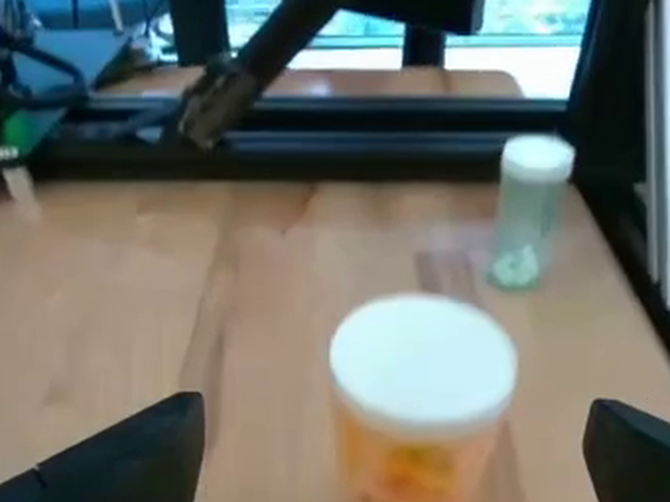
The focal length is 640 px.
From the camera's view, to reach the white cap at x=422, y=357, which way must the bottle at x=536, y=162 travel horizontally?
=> Left
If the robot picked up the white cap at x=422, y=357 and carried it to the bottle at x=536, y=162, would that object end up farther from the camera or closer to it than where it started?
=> Farther
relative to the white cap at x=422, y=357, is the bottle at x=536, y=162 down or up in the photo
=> Up
